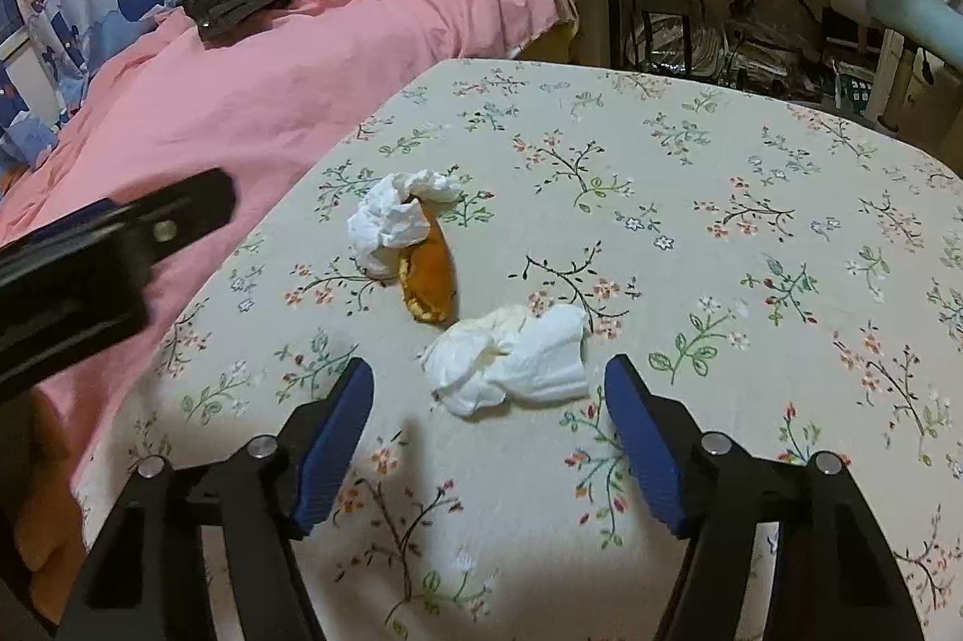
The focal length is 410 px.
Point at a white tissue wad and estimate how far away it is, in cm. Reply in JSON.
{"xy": [386, 224], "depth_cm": 18.6}
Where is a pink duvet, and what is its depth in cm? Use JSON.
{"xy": [262, 106], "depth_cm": 29.0}
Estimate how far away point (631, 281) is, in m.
0.176
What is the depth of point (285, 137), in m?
0.288
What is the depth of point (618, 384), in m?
0.108
